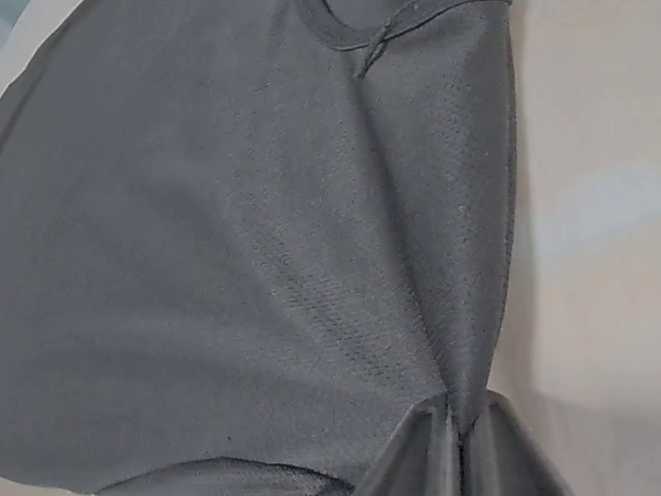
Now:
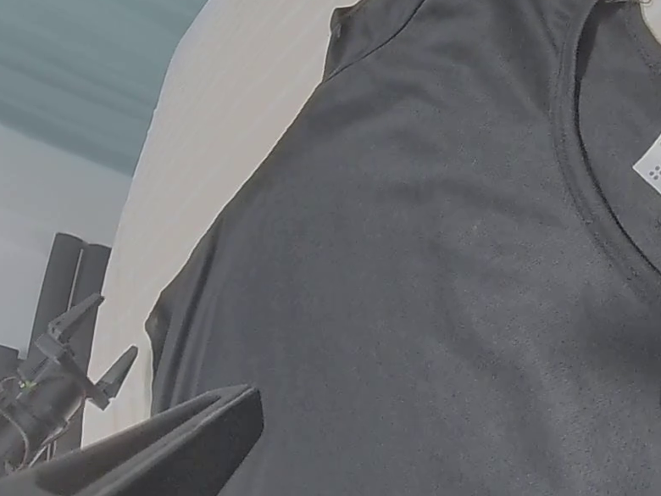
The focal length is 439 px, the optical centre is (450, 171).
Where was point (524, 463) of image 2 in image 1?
[179, 153]
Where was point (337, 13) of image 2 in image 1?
out of view
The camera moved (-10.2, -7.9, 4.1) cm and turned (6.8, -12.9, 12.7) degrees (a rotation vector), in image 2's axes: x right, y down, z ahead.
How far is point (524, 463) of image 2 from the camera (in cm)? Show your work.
Same point in image 1: (179, 153)
Lens distortion: too large to triangulate
Depth by eye: about 15.2 cm
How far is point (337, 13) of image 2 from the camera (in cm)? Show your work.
Same point in image 1: out of view, so can't triangulate
Depth by eye: about 37.8 cm
